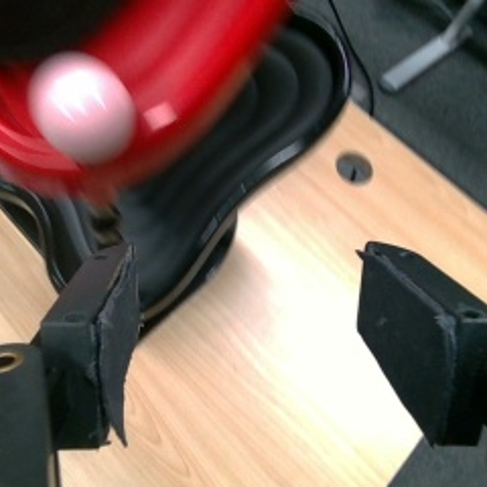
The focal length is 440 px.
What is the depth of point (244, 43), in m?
0.165
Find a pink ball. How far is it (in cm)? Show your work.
Location: (80, 98)
Edge pixels: (44, 132), (121, 81)
Size in pixels = √((121 - 44)² + (132 - 81)²) = 92 px
True size ≈ 3.0 cm
Depth = focal length · true size / size in pixels = 440 · 3.0 / 92 = 14.3 cm
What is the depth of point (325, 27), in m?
0.355
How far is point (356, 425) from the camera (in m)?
0.438
